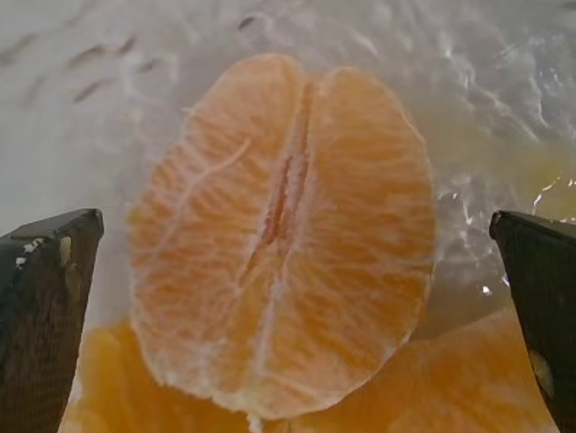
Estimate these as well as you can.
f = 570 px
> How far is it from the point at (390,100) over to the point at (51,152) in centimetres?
It comes to 7.3 centimetres.
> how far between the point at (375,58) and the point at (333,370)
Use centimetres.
I get 6.5 centimetres.
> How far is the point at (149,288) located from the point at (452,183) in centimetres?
6.4 centimetres
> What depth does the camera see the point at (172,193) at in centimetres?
It's 10.3 centimetres away.
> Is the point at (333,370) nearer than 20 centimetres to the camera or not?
yes
